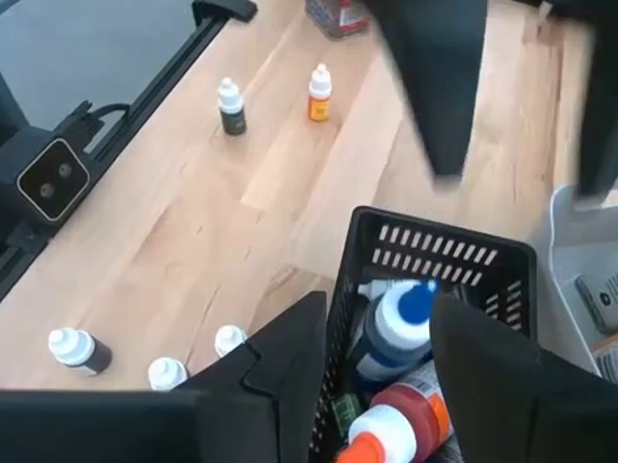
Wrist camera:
Q1. Which one's nearer, the spot at pixel (577, 40) or the spot at pixel (374, 447)?
A1. the spot at pixel (374, 447)

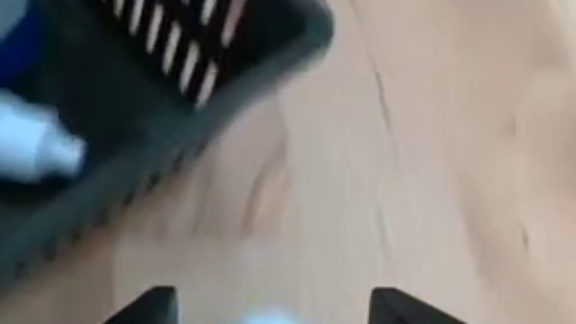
Q2. Which one's nearer, the spot at pixel (92, 170) or the spot at pixel (409, 45)?
A2. the spot at pixel (92, 170)

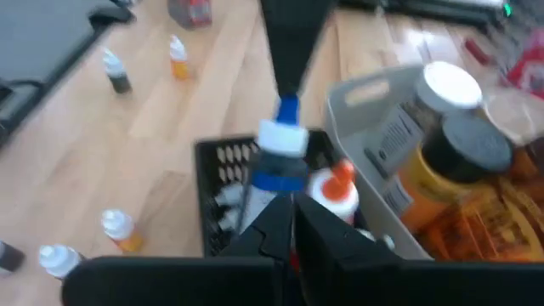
Q3. Which one's nearer, the spot at pixel (340, 105) or the bottle at (280, 140)?
A3. the bottle at (280, 140)

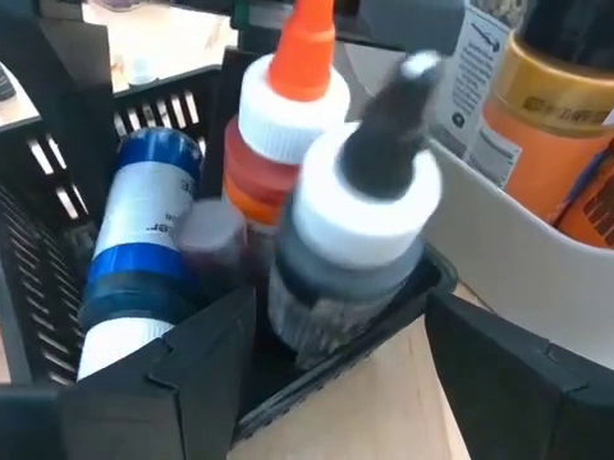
Q4. Which one's nearer, the spot at pixel (227, 68) or the spot at pixel (77, 230)?
A4. the spot at pixel (227, 68)

